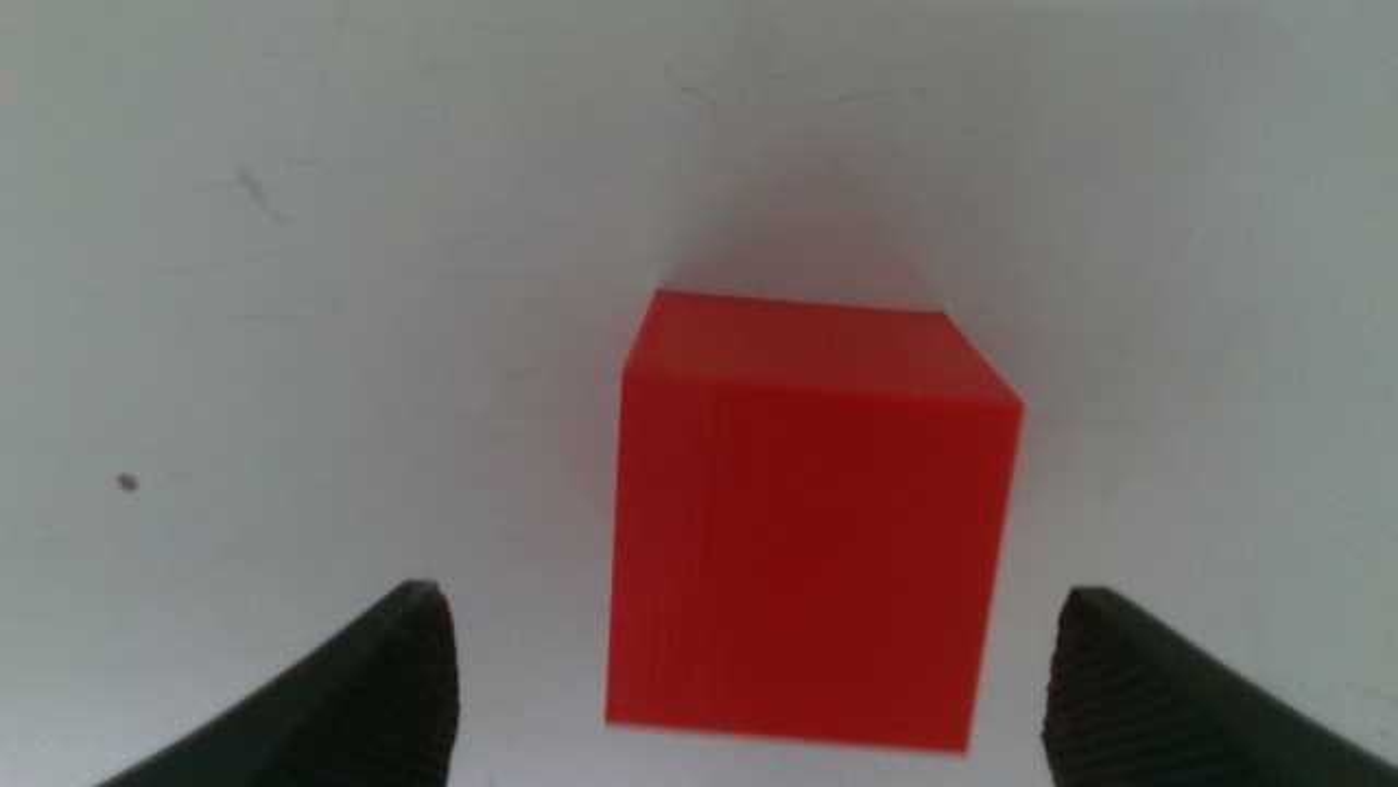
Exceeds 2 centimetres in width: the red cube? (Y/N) Y.
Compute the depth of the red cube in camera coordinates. Approximately 12 centimetres.
